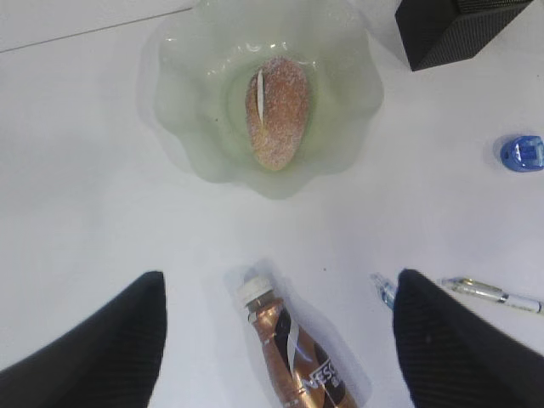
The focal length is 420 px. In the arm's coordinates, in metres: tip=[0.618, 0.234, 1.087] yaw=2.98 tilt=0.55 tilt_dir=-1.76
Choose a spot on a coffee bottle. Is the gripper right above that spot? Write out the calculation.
Coffee bottle: at (293, 352)
Spot straight below the gripper: (270, 275)
Offset right in the image ≈ 0.020 m
Offset up in the image ≈ -0.064 m
Image right, in the arm's axes = (cos(yaw), sin(yaw)) = (cos(2.98), sin(2.98)) = (-0.987, 0.161)
Image up, in the arm's axes = (-sin(yaw), cos(yaw)) = (-0.161, -0.987)
Move = offset right * image right + offset up * image up = 0.020 * (-0.987, 0.161) + (-0.064) * (-0.161, -0.987) = (-0.009, 0.066) m
Target = tip + move = (0.618, 0.234) + (-0.009, 0.066) = (0.609, 0.300) m
Distance to move = sqrt((-0.009)^2 + 0.066^2) = 0.067 m
Lined up (within 0.02 m)? 0.067 >= 0.02, so no
